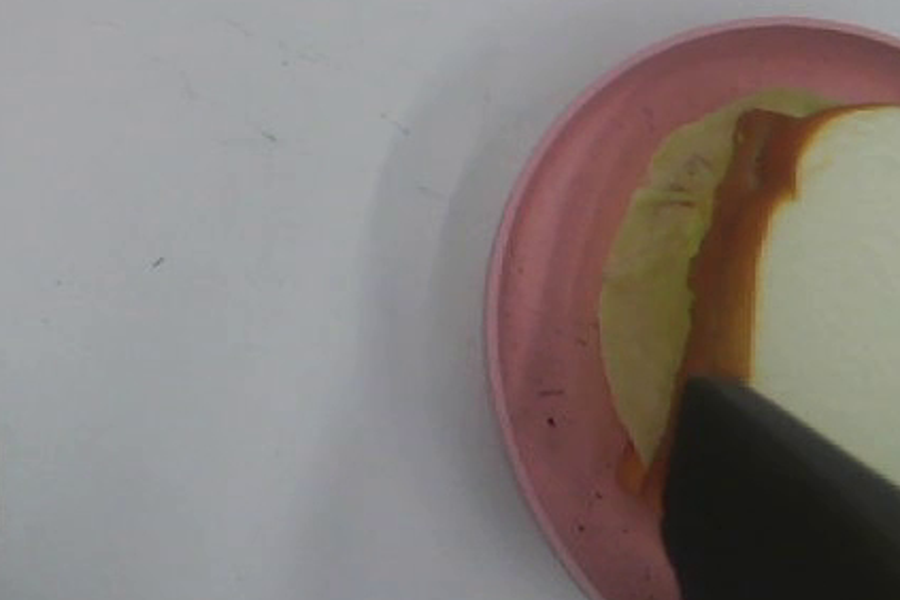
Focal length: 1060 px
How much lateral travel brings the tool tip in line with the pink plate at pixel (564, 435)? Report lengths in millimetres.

Right: 76 mm

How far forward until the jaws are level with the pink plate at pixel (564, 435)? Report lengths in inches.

6.9 in

